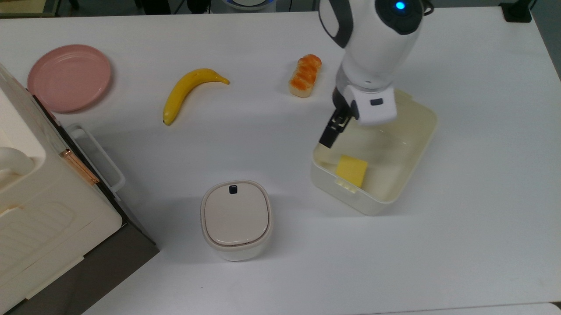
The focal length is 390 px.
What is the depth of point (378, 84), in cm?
60.5
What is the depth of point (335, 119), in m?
0.728
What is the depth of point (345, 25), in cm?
56.4
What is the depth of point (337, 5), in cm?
56.6
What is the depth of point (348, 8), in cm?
55.7
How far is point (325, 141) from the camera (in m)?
0.751
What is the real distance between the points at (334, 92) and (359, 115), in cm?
9.7
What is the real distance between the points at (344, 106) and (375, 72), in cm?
12.0
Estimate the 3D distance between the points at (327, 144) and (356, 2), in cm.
28.2
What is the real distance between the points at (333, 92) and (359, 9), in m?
0.187
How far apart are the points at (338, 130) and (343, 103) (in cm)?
5.3
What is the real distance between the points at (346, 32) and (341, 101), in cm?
14.1
